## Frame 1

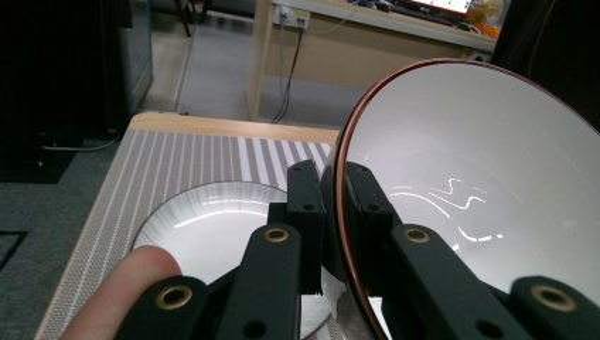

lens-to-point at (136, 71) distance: 1484 mm
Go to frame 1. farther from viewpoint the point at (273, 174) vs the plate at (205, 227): the point at (273, 174)
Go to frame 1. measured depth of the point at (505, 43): 1345 mm
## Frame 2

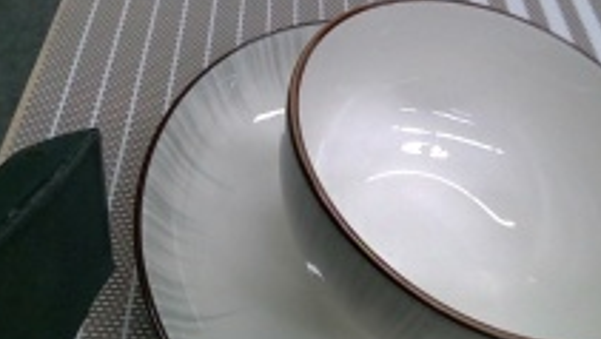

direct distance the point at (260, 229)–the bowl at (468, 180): 76 mm
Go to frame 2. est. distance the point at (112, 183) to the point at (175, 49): 72 mm
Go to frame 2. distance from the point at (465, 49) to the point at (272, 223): 89 mm
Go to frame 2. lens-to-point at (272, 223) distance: 216 mm
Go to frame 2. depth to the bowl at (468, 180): 220 mm
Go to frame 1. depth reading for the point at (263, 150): 456 mm
